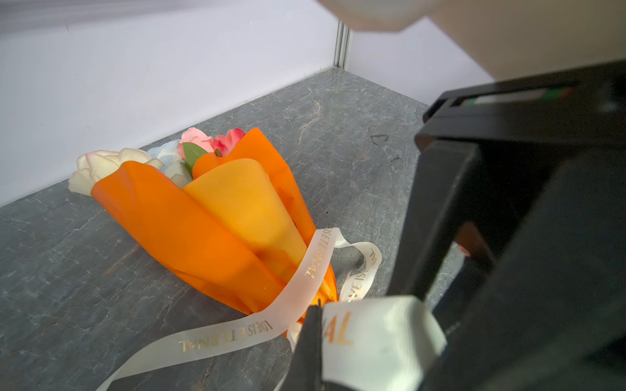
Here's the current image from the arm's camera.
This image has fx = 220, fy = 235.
I need to know which of the grey counter at pixel column 67, row 270 and the wall at pixel column 135, row 68 is farther from the camera.
(A) the wall (B) the grey counter
Answer: A
How far away does the cream ribbon at pixel column 311, row 270 sit from the point where this was shot?
(A) 20 centimetres (B) 32 centimetres (C) 51 centimetres (D) 82 centimetres
Answer: A
Please report the distance between the lens and the orange wrapping sheet at pixel column 176, row 224.
(A) 30 centimetres (B) 20 centimetres
Answer: B
Distance of the surface at column 135, row 335 from the lens?
(A) 7 centimetres (B) 22 centimetres (C) 13 centimetres (D) 4 centimetres
Answer: B
Is it the surface at column 469, row 186 or the surface at column 363, row 180 that's farther from the camera?
(A) the surface at column 363, row 180 (B) the surface at column 469, row 186
Answer: A
i need the depth for the surface at column 291, row 249
(A) 21 centimetres (B) 90 centimetres (C) 34 centimetres (D) 55 centimetres
Answer: A
The surface at column 297, row 140 or the surface at column 297, row 260, farther from camera?
(A) the surface at column 297, row 260 (B) the surface at column 297, row 140
Answer: B
depth of the surface at column 89, row 122
(A) 20 centimetres (B) 58 centimetres (C) 34 centimetres (D) 98 centimetres
Answer: C
